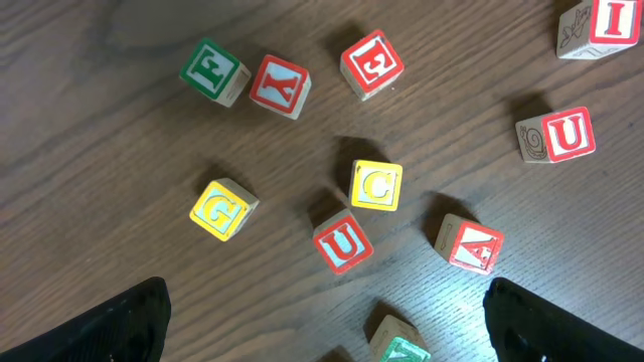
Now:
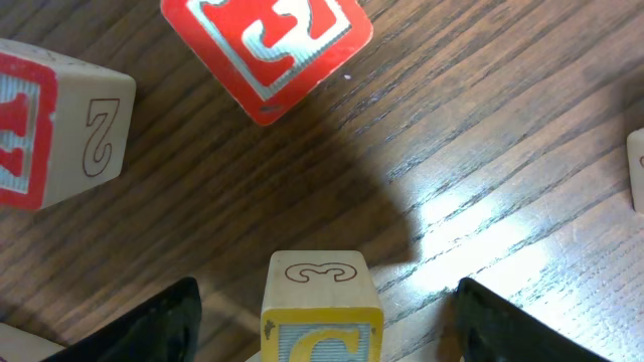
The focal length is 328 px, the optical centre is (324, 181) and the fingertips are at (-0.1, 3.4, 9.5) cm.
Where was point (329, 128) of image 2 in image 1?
[384, 107]
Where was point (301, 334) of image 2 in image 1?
[370, 173]
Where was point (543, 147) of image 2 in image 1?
[477, 125]
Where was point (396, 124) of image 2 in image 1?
[412, 109]
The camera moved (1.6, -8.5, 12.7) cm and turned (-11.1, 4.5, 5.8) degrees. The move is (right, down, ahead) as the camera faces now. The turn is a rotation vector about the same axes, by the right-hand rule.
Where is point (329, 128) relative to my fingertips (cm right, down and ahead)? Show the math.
Same point in image 1: (384, 107)
Lens distortion: small
Corrected for the turn = (384, 107) rotated by (11.1, -4.5, -5.8) degrees = (349, 33)
Disparity in y = 33 - 128 = -95 px
Pixels from centre = 33 - 181 = -148 px
Depth = (focal length * move down - pixels from centre * move ahead) / disparity = (328 * (-8.5) - (-148) * 12.7) / (-95) = (-2788 - (-1879.6)) / (-95) = -908.4 / (-95) = 9.6 cm
Right of the camera = (x - centre x) * depth / focal length = (329 - 324) * 9.6 / 328 = 0.1 cm
Down from the camera = (y - centre y) * depth / focal length = (128 - 181) * 9.6 / 328 = -1.6 cm
From the fingertips = (right, down, depth) - fingertips = (0.1, -1.6, 9.6) - (-0.1, 3.4, 9.5) = (0.2, -5.0, 0.1) cm
Would closing now pinch that exact spot? no
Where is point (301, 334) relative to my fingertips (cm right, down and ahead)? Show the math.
Same point in image 1: (370, 173)
Lens distortion: small
Corrected for the turn = (370, 173) rotated by (11.1, -4.5, -5.8) degrees = (340, 105)
Disparity in y = 105 - 334 = -229 px
Pixels from centre = 105 - 181 = -76 px
Depth = (focal length * move down - pixels from centre * move ahead) / disparity = (328 * (-8.5) - (-76) * 12.7) / (-229) = (-2788 - (-965.2)) / (-229) = -1822.8 / (-229) = 8.0 cm
Right of the camera = (x - centre x) * depth / focal length = (301 - 324) * 8.0 / 328 = -0.6 cm
Down from the camera = (y - centre y) * depth / focal length = (334 - 181) * 8.0 / 328 = 3.7 cm
From the fingertips = (right, down, depth) - fingertips = (-0.6, 3.7, 8.0) - (-0.1, 3.4, 9.5) = (-0.5, 0.3, -1.5) cm
Would closing now pinch that exact spot? yes
